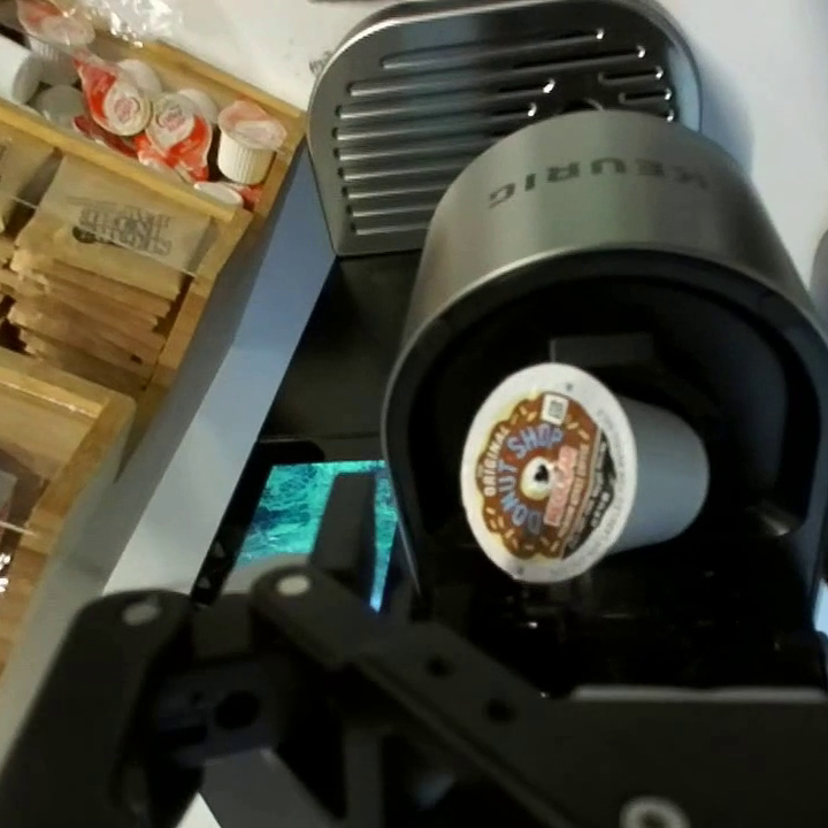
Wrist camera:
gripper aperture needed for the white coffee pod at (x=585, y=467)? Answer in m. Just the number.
0.058
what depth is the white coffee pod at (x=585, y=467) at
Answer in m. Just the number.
0.192
